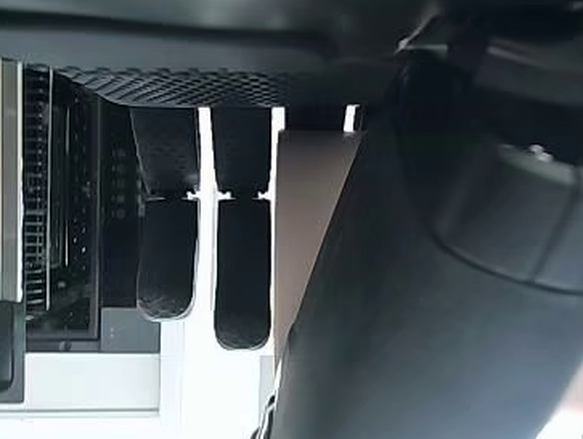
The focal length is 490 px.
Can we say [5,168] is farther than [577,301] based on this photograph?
Yes

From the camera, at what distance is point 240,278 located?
144 mm

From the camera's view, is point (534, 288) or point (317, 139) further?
point (317, 139)

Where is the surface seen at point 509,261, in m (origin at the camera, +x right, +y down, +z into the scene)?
(0.027, 0.005, 0.060)

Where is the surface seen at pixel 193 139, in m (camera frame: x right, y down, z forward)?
(-0.028, -0.023, 0.134)

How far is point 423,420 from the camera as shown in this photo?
0.077 m

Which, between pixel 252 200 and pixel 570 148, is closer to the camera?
pixel 570 148

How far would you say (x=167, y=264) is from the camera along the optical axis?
146 millimetres

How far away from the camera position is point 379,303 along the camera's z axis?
2.77 inches

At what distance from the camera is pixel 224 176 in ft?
0.457

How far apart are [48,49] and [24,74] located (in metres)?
0.565

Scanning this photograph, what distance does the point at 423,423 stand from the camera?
0.253ft

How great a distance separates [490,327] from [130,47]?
0.059 meters

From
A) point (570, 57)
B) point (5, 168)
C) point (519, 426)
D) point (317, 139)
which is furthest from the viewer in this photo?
point (5, 168)

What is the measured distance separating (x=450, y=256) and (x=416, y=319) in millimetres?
11

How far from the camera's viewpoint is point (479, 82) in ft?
0.180

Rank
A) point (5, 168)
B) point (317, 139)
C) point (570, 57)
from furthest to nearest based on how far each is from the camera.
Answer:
point (5, 168) > point (317, 139) > point (570, 57)

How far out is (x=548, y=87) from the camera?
0.054 meters

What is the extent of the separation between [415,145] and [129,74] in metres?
0.044

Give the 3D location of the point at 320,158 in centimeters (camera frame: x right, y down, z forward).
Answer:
(0.7, -1.5, 11.3)

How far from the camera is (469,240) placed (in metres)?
0.061

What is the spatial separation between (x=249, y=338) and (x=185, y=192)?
0.154ft
